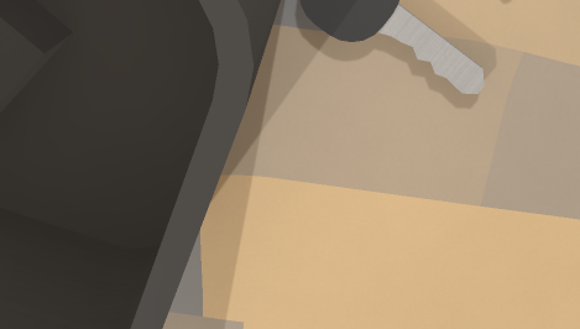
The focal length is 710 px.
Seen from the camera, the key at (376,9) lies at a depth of 16 centimeters.
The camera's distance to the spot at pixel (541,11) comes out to 16 centimeters.
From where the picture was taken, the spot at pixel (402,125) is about 17 centimeters away.
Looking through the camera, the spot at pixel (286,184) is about 18 centimeters away.
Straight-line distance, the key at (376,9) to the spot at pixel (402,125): 3 centimeters.
